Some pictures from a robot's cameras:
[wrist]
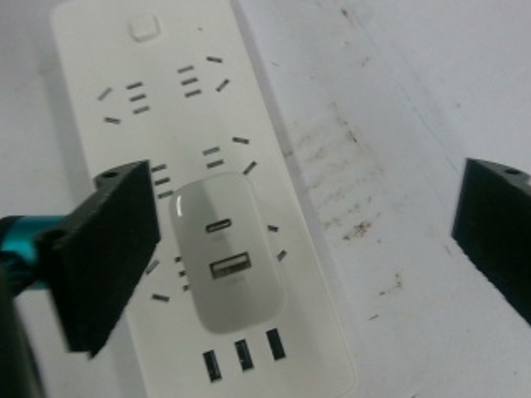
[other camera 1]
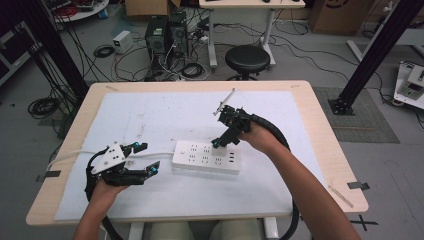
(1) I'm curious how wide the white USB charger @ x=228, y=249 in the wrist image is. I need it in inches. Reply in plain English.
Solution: Best guess: 1.5 inches.
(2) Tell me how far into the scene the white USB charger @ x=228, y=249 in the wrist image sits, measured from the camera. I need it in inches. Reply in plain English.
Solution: About 6.2 inches.
